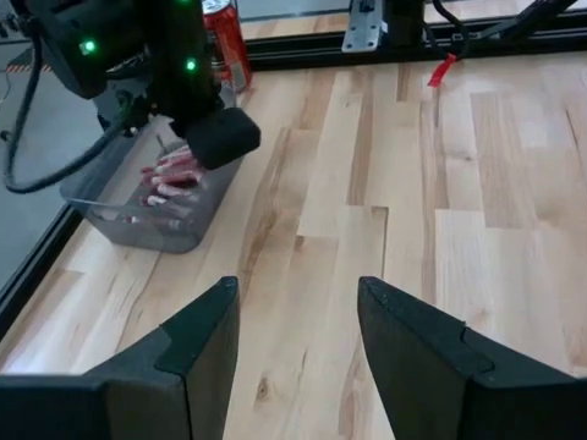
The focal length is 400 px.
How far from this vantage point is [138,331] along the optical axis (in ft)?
1.176

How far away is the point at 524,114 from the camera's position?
470mm

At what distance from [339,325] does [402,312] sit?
10.32 inches

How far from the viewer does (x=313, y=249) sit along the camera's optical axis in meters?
0.391

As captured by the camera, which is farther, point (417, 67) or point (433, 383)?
point (417, 67)

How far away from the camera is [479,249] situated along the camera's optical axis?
0.364 metres

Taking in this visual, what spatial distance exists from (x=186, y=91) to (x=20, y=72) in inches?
141.33

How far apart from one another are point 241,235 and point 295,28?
1.452 ft

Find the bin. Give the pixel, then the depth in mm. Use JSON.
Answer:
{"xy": [157, 208], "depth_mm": 355}

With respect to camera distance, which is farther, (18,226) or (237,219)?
(18,226)

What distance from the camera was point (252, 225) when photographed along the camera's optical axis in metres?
0.423

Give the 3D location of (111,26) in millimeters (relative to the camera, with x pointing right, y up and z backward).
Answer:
(-130, 138, -273)

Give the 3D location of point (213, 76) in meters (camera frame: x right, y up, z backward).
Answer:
(-0.075, 0.134, -0.366)

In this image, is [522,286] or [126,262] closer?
[522,286]

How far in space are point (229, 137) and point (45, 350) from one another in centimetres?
26.8

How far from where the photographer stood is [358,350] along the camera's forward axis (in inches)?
12.59

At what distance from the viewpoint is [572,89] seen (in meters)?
0.485

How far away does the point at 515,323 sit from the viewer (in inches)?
12.47
